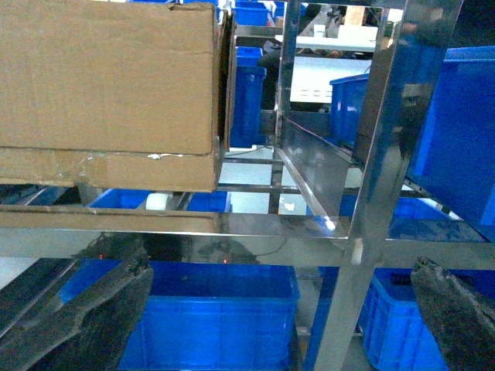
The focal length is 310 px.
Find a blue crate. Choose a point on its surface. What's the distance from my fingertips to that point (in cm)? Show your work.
Where the fingertips would meet: at (279, 261), depth ≈ 10.1 cm
Blue crate: at (244, 131), depth ≈ 74.6 cm
Ahead = object depth - fingertip depth = 74.6 - 10.1 = 64.5 cm
Right of the fingertips ≈ -2.7 cm
Down from the fingertips ≈ -16.5 cm
Distance = √(ahead² + right² + down²) = √(64.5² + (-2.7)² + (-16.5)²) = 66.6 cm
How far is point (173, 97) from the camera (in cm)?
31.8
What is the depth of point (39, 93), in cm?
31.6
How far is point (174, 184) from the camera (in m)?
0.351
